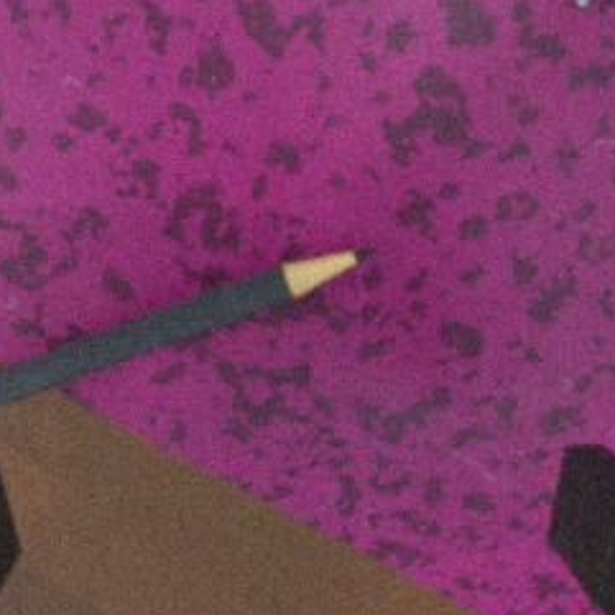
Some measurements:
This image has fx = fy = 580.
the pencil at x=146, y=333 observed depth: 118mm
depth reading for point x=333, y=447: 139mm
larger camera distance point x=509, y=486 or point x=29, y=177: point x=509, y=486
